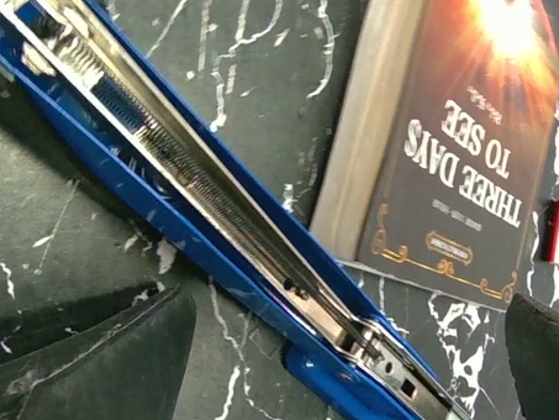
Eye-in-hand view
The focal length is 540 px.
- Which sits closer to the camera, the surface at (438, 98) or the surface at (478, 336), in this frame?
- the surface at (438, 98)
- Which sits closer to the camera, the surface at (367, 116) or the surface at (43, 360), in this frame?
- the surface at (43, 360)
- Which sits closer to the camera, the surface at (391, 250) or the surface at (553, 353), in this frame?
- the surface at (553, 353)
- For this image, is the surface at (399, 105) less than 30cm away from the camera?
- yes
- How far apart, point to point, are the surface at (367, 116) and the surface at (391, 250)?
- around 4.8cm
